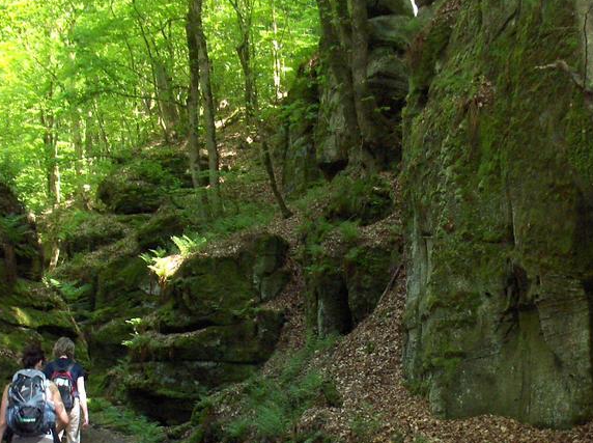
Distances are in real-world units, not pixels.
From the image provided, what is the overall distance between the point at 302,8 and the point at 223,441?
1646cm

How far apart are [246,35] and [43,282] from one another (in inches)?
439

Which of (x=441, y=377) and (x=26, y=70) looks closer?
(x=441, y=377)

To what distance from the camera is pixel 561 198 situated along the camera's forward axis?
31.5 feet

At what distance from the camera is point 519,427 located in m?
9.75

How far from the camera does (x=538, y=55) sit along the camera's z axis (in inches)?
408

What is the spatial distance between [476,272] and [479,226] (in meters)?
0.65

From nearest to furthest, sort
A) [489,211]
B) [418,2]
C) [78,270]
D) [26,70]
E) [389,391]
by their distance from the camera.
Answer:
[489,211] < [389,391] < [418,2] < [78,270] < [26,70]

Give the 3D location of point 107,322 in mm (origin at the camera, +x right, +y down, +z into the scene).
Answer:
(-6020, 3194, 24606)

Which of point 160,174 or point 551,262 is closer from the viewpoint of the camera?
point 551,262

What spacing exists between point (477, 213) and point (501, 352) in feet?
6.68

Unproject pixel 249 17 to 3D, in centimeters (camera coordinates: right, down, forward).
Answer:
(-148, -625, 2483)

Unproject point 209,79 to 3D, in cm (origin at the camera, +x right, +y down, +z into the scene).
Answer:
(-275, -446, 2525)

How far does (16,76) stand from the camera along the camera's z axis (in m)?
32.7

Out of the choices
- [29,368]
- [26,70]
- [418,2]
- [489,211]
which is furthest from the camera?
[26,70]

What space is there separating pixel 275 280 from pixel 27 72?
1709cm

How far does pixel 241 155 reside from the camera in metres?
31.1

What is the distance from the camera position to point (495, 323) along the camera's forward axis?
1098 cm

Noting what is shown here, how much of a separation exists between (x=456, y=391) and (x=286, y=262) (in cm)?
1028

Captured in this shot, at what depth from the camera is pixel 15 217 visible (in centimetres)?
1507

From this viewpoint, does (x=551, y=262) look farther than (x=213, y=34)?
No

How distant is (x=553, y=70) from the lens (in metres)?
9.94

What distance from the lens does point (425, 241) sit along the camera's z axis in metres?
13.3
